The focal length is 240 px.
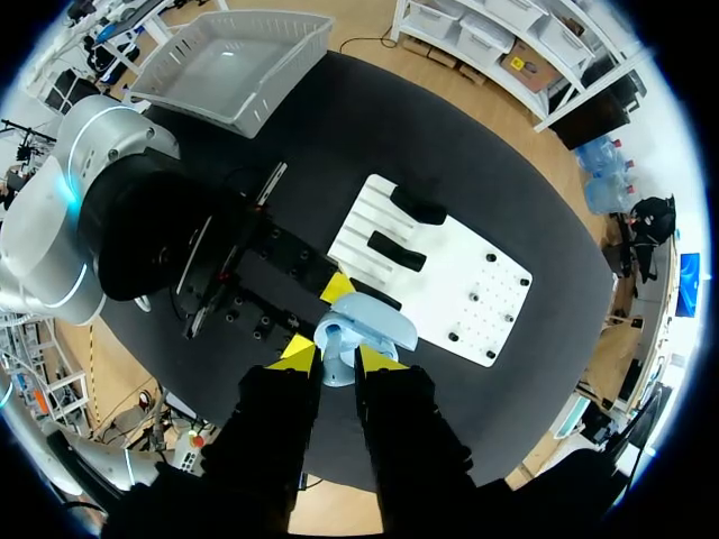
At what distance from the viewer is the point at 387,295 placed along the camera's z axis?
27.7 centimetres

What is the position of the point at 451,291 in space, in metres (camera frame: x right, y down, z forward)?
(0.137, 0.038, 0.288)

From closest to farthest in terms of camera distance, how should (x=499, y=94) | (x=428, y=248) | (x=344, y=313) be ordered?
1. (x=344, y=313)
2. (x=428, y=248)
3. (x=499, y=94)

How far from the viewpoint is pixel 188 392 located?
295 mm

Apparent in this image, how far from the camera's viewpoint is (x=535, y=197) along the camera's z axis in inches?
11.49

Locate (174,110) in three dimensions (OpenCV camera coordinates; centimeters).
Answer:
(-30.8, -27.4, 27.7)

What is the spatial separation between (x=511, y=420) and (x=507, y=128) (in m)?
1.521

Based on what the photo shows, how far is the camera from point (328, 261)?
126mm

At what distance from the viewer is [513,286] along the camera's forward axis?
289 mm

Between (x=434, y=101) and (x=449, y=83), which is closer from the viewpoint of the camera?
(x=434, y=101)

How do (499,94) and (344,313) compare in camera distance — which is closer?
(344,313)

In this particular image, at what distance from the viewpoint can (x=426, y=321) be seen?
0.289m

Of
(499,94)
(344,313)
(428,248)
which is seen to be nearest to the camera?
(344,313)

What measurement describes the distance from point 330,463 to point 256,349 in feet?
0.798

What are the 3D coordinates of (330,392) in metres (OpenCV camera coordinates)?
(-0.021, 0.182, 0.296)

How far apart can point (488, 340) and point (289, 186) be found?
13.88 inches

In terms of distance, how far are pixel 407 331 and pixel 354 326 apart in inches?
1.08

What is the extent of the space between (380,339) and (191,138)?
0.400m

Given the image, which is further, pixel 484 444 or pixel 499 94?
pixel 499 94

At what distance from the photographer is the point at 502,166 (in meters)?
0.292

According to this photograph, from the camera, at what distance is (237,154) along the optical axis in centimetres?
29.0

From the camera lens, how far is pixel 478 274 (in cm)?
28.9

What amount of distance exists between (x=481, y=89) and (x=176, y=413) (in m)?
2.480
